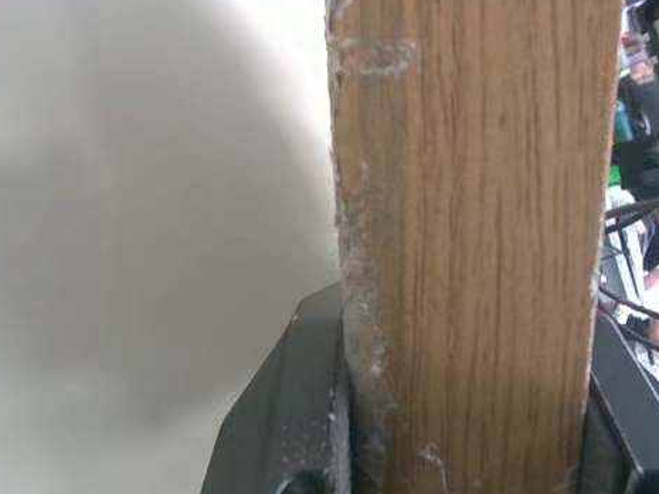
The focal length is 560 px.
Input: please estimate depth for the spot at pixel (285, 96)
Output: Around 20.3 centimeters.
Input: Order the spot at pixel (610, 489) and the spot at pixel (78, 40) by distance to the camera: which is closest?
Output: The spot at pixel (610, 489) is closer.
Input: From this vantage point, how far off is the spot at pixel (527, 401)?
Output: Roughly 6.0 centimeters from the viewpoint.
Input: If you stretched a string from the spot at pixel (527, 401) straight to the spot at pixel (376, 395), how long would it be?
Output: 1.7 centimeters
